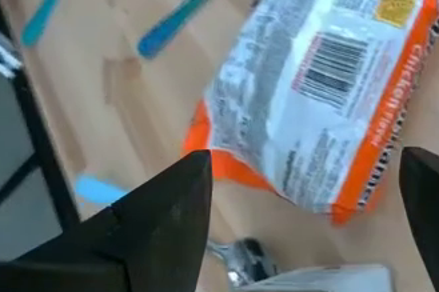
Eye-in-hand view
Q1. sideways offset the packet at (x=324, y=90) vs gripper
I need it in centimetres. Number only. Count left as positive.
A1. -1.1

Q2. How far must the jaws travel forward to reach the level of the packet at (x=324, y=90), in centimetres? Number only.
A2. 8.5

